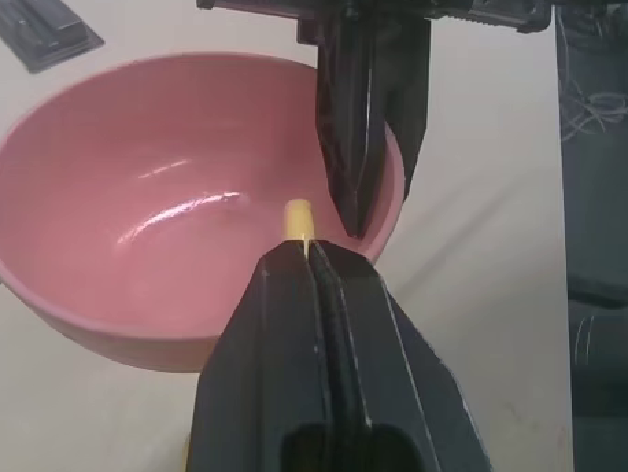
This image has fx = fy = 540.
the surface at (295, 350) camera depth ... 0.064 m.
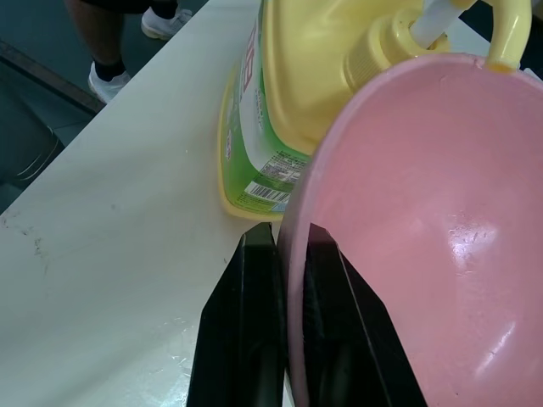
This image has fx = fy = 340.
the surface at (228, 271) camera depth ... 0.068 m.
